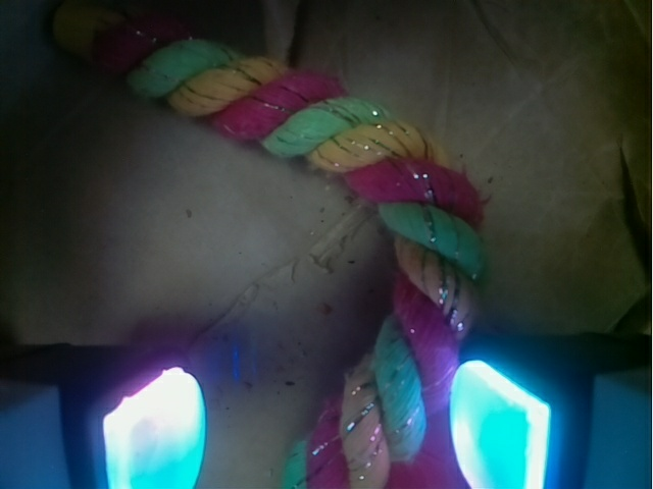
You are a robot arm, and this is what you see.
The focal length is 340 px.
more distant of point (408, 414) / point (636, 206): point (636, 206)
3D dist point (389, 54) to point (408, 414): 0.096 m
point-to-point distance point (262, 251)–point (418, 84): 0.066 m
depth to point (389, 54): 0.094 m
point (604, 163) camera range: 0.099 m
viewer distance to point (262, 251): 0.094 m
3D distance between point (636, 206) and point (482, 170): 0.057 m
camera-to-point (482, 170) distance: 0.097 m
